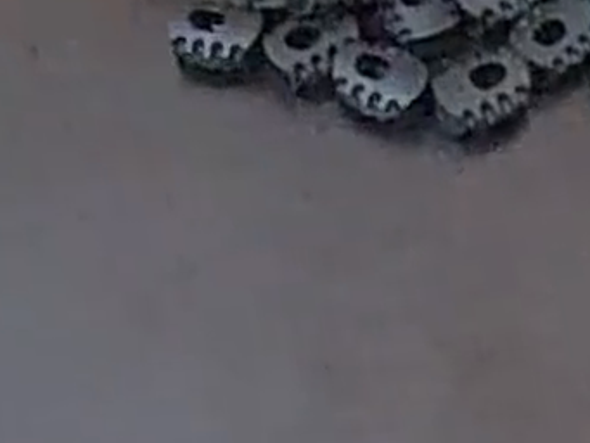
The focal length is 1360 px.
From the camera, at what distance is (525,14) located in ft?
0.990

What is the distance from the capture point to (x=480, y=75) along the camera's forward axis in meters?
0.293

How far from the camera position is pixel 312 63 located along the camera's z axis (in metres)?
0.300

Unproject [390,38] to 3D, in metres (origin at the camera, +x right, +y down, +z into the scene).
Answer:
(0.021, -0.041, 0.302)

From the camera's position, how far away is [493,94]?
291 millimetres

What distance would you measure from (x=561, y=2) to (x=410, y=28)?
0.114 ft

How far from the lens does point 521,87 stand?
29.2 cm

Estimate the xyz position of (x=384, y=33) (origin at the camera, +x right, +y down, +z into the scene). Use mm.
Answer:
(20, -42, 303)

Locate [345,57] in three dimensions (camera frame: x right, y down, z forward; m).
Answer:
(0.011, -0.036, 0.300)

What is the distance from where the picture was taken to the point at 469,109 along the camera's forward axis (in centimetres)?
28.9

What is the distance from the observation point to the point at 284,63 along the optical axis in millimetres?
300

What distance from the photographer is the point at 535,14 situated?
0.990 feet

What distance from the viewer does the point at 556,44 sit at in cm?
29.6

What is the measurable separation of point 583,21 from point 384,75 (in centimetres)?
4.7
